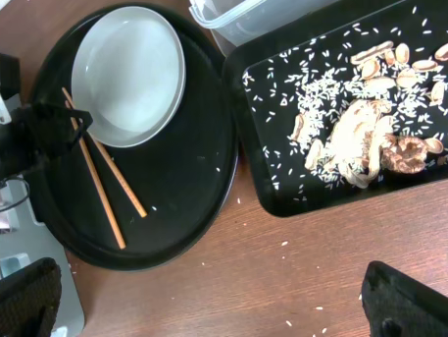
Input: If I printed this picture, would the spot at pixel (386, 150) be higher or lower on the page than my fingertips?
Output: The spot at pixel (386, 150) is higher in the picture.
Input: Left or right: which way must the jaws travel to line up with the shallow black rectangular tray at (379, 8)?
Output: Right, judging by the image.
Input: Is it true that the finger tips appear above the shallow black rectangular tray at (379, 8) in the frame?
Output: No.
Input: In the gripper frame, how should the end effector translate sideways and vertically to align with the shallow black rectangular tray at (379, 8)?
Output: Move 17.1cm to the right and 7.8cm up.
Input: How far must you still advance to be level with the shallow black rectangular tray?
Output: I'd say 28.5cm.
